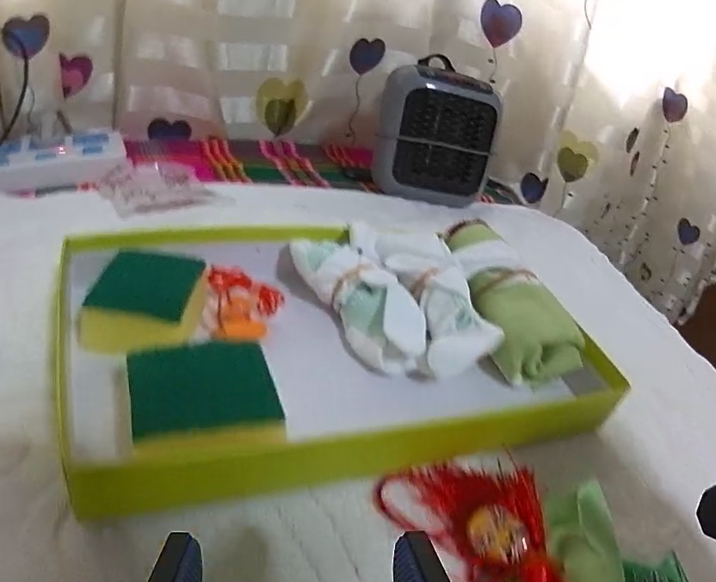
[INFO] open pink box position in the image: No open pink box visible.
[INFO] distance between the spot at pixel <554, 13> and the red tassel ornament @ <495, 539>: 61.2cm.
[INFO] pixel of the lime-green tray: <348, 457>
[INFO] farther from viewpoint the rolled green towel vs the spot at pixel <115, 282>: The rolled green towel.
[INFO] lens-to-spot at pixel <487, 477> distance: 22.5cm.
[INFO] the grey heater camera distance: 48.8cm.
